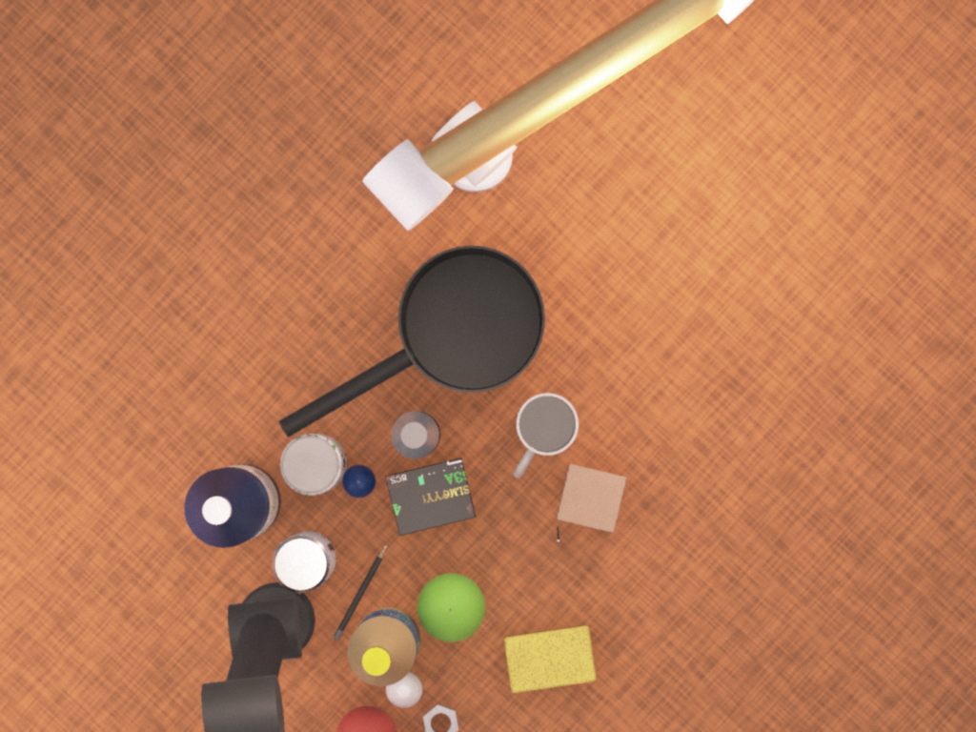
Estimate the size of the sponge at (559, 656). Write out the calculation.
Actual span ≈ 10.0 cm
Endpoints: (508, 664), (592, 652)
Span in the image = sqrt((592 - 508)^2 + (664 - 652)^2) = 85 px
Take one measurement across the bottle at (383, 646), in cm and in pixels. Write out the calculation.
Actual span ≈ 7.4 cm
Endpoints: (356, 628), (412, 665)
Span in the image = sqrt((412 - 356)^2 + (665 - 628)^2) = 67 px
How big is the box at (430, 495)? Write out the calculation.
Actual span ≈ 9.1 cm
Endpoints: (393, 505), (468, 487)
Span in the image = sqrt((468 - 393)^2 + (505 - 487)^2) = 77 px
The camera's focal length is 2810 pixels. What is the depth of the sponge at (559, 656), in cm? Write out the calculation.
Distance from the camera = focal length * actual span / span in the image = 2810 * 10.0 / 85 = 330.6 cm
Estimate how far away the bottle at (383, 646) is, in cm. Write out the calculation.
Distance from the camera = focal length * actual span / span in the image = 2810 * 7.4 / 67 = 310.4 cm
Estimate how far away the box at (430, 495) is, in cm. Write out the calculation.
Distance from the camera = focal length * actual span / span in the image = 2810 * 9.1 / 77 = 332.1 cm
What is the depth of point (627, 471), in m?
3.333
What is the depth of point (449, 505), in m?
3.307
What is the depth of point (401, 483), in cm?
330.8
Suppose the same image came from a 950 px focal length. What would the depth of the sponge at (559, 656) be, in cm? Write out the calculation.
Distance from the camera = focal length * actual span / span in the image = 950 * 10.0 / 85 = 111.8 cm
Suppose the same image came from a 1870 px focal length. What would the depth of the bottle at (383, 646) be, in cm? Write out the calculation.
Distance from the camera = focal length * actual span / span in the image = 1870 * 7.4 / 67 = 206.5 cm
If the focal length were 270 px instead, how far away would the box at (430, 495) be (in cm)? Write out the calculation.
Distance from the camera = focal length * actual span / span in the image = 270 * 9.1 / 77 = 31.9 cm
